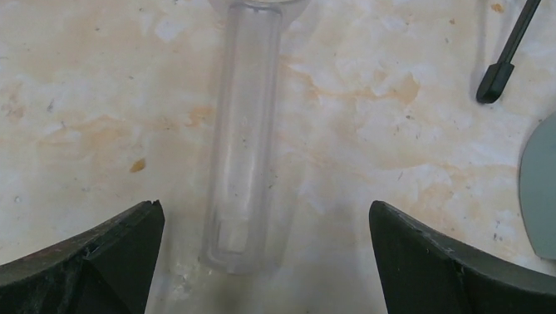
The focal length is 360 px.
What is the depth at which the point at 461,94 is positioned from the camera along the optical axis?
8.03 inches

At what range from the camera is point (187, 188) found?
0.550 feet

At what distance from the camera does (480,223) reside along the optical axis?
178 millimetres

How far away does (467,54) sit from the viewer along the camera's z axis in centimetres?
21.5

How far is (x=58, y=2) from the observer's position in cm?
19.4

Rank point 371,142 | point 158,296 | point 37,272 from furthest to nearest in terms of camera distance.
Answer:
point 371,142, point 158,296, point 37,272

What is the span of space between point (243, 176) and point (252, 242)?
3.2cm

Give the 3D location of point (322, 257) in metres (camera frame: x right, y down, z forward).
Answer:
(0.020, 0.046, 0.164)

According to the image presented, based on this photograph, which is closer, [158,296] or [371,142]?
[158,296]

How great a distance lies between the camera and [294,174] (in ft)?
0.58

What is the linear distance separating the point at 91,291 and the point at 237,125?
10.7 centimetres

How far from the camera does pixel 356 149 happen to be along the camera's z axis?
18.5 centimetres

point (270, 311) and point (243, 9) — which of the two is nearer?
point (270, 311)

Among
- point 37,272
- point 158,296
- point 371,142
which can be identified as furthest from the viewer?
point 371,142

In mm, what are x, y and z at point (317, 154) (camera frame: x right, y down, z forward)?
(20, -1, 181)

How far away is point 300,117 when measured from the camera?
0.614 ft

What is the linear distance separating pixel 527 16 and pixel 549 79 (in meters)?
0.05

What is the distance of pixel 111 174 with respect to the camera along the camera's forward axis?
166mm

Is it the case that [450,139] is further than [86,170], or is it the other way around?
[450,139]

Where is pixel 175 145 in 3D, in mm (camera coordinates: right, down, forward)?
(-50, -5, 174)

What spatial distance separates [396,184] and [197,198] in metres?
0.10

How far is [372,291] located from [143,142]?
128 millimetres

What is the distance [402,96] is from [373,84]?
17 mm
